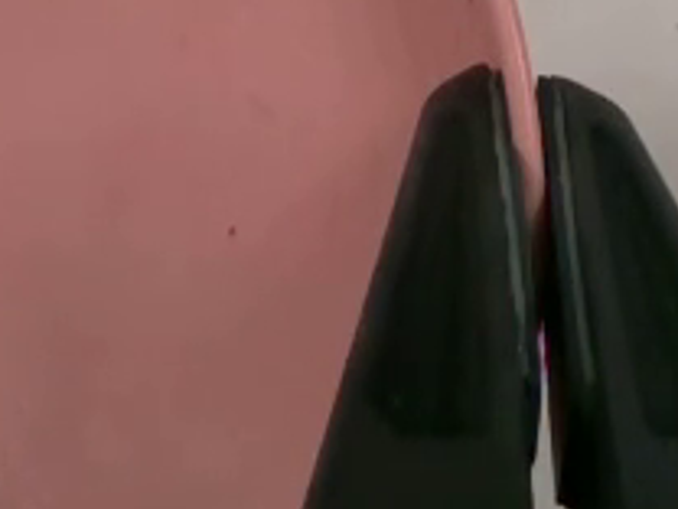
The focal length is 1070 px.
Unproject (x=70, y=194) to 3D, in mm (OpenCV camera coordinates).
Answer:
(-43, -10, 178)

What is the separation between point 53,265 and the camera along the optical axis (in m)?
0.182

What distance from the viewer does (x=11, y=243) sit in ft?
0.612

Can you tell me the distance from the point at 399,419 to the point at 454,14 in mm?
59

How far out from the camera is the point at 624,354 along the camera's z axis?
0.085 m

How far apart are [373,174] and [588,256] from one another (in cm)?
5.2

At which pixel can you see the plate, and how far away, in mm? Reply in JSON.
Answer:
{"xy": [125, 112], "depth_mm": 168}

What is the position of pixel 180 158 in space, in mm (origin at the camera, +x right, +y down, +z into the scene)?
(-23, -15, 163)

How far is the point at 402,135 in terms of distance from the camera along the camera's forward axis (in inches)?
5.38

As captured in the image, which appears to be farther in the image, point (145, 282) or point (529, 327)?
point (145, 282)

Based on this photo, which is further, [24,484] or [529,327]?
[24,484]

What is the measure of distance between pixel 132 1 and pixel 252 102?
1.10 inches

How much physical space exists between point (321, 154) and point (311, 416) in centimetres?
3.6

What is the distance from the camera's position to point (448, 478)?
0.079m

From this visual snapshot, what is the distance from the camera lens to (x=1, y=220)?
187 mm

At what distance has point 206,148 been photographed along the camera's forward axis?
0.524ft

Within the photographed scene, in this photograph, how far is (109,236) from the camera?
6.85 inches
